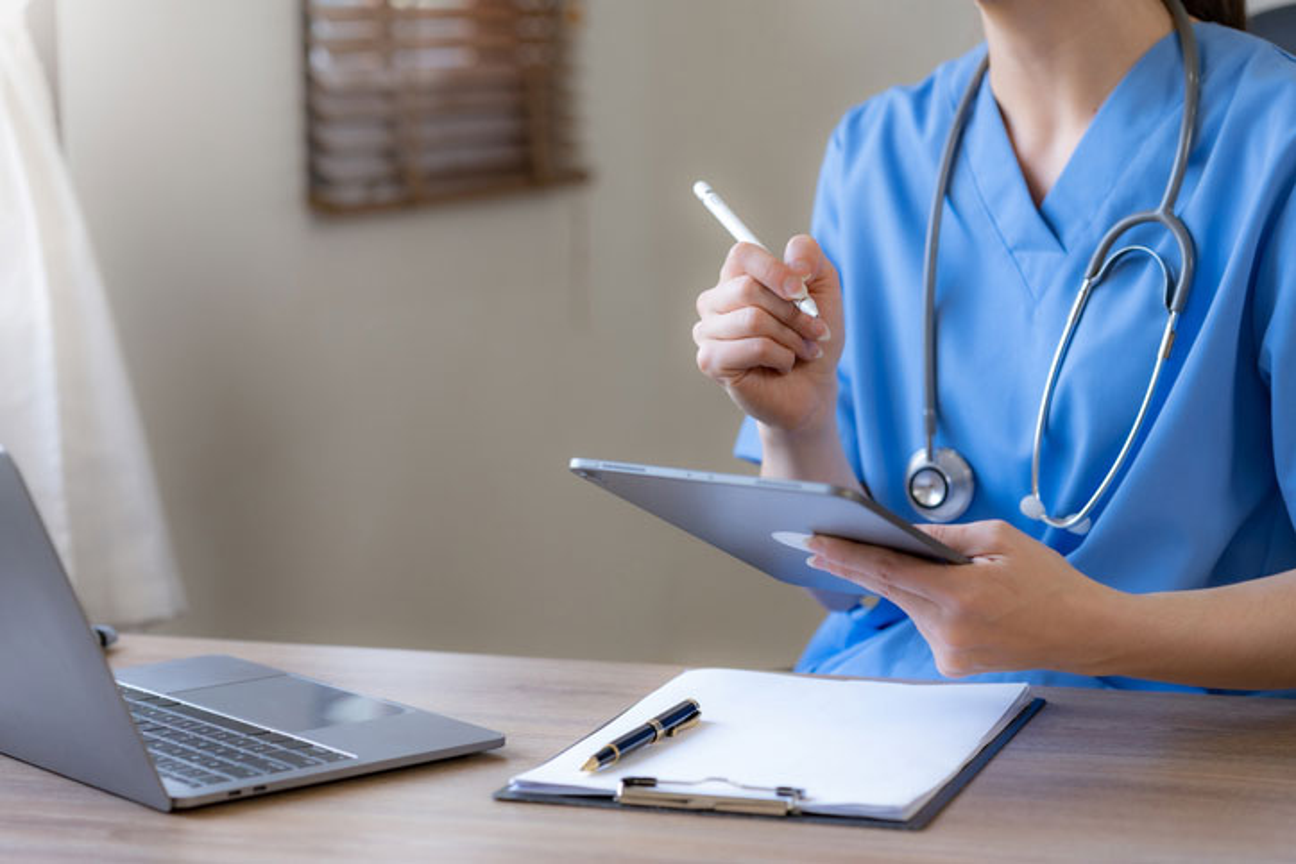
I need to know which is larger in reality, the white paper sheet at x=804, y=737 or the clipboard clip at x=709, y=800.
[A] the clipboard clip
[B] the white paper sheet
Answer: B
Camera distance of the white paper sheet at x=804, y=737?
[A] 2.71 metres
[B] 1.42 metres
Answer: B
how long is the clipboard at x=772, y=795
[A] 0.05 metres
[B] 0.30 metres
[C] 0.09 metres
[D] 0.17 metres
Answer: B
